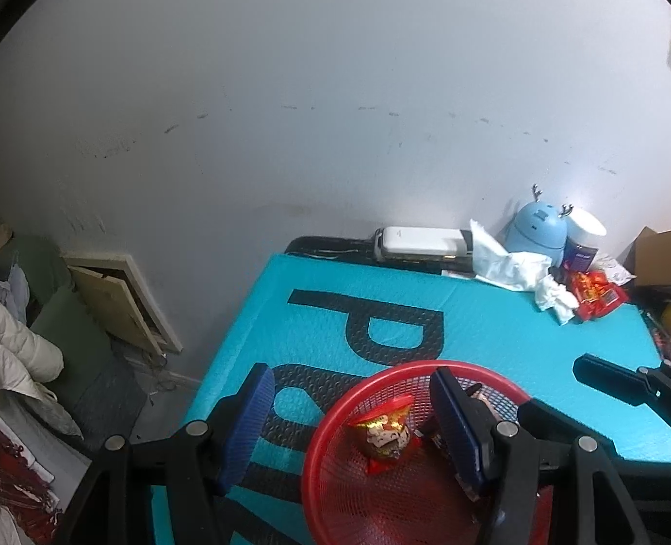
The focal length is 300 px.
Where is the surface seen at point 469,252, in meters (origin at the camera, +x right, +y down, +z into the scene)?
(0.174, -0.029, 0.360)

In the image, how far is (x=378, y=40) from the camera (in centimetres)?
27.4

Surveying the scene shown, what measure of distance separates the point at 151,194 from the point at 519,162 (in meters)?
0.61

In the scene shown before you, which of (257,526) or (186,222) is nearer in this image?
(257,526)

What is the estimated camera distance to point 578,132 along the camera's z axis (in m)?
0.27

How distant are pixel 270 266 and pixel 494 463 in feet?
1.16

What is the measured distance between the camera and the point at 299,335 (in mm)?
297

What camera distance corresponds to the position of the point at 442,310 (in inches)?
12.53

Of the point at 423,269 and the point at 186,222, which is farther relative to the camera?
the point at 186,222

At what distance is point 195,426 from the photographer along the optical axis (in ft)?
0.24

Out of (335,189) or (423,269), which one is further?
(335,189)

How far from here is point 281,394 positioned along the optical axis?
24.6cm

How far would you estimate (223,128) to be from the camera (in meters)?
0.38

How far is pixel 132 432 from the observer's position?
86.5 cm

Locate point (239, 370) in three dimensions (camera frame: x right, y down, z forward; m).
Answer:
(-0.092, 0.092, 0.263)

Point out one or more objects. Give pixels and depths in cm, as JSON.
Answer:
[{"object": "red cartoon-printed snack packet", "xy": [386, 435], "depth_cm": 17.4}]

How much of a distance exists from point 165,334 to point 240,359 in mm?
645

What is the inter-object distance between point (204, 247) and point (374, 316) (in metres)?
0.38
